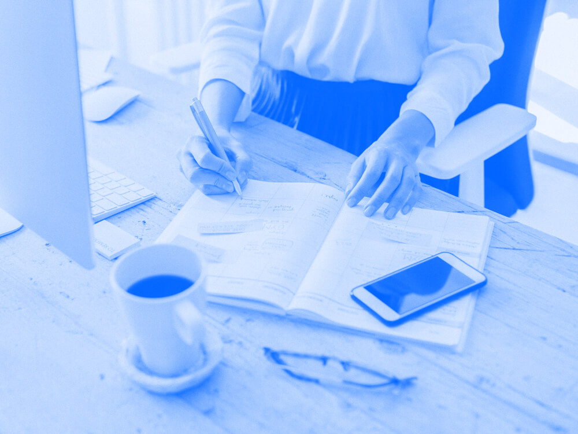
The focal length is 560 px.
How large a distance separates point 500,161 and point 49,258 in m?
0.88

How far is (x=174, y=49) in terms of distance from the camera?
4.13 feet

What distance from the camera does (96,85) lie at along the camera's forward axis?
1.16m

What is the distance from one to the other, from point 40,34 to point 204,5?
194 centimetres

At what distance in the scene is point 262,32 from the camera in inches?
47.0

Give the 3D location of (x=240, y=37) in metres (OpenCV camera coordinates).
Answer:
(-0.10, -0.37, 1.16)

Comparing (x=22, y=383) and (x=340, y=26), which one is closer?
(x=22, y=383)

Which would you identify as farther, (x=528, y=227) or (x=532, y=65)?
(x=532, y=65)

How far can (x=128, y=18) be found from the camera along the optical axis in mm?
2299

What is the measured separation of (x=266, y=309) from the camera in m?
0.62

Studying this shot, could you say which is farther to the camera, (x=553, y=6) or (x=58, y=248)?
(x=553, y=6)

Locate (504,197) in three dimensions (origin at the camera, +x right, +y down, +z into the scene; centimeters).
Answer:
(45, -4, 117)

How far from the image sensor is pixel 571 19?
68.4 inches

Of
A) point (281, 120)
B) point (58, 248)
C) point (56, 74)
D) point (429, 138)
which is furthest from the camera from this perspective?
point (281, 120)

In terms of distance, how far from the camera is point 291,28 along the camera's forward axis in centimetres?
115

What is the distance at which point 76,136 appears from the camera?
1.65 ft

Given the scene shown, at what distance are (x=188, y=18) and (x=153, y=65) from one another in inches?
48.3

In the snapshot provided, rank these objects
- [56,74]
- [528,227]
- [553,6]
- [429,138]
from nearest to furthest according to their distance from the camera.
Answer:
[56,74], [528,227], [429,138], [553,6]

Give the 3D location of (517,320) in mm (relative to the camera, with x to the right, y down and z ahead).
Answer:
(254, 115, 624)

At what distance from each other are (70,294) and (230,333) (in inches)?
7.8

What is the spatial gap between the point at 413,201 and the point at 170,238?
0.35 metres

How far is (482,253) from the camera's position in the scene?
2.35 feet

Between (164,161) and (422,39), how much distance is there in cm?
55
